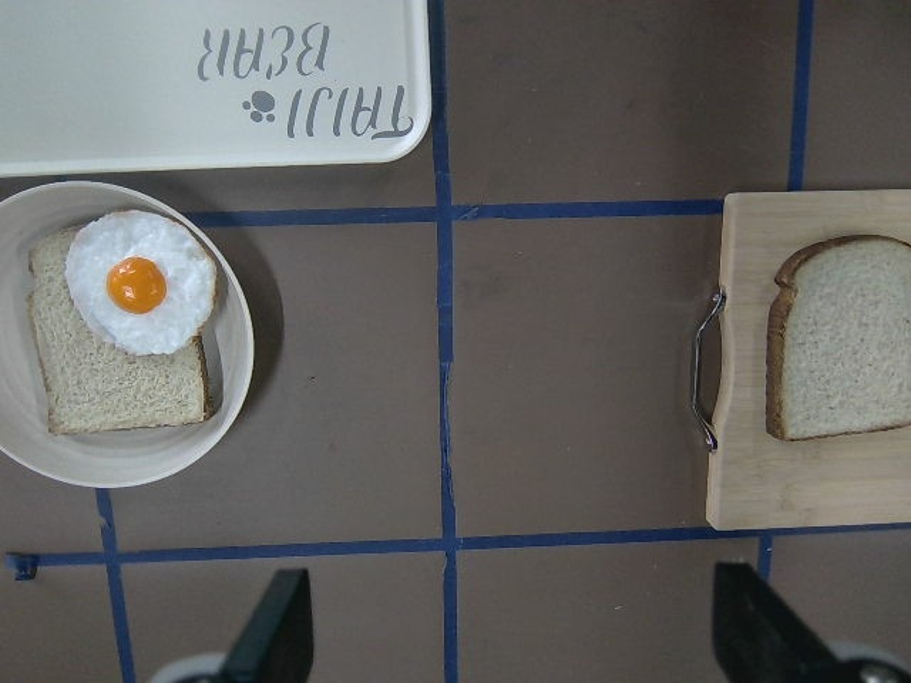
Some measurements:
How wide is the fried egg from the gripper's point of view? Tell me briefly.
The breadth of the fried egg is about 9.4 centimeters.
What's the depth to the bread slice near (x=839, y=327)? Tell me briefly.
The bread slice near (x=839, y=327) lies at roughly 44.4 centimeters from the camera.
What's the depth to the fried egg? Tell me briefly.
The fried egg appears at a camera distance of 41.3 centimeters.
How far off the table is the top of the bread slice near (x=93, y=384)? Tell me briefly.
The top of the bread slice near (x=93, y=384) is 1.7 centimeters above the table.
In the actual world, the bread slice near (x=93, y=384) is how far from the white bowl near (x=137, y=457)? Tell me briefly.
The bread slice near (x=93, y=384) and the white bowl near (x=137, y=457) are 5.8 centimeters apart.
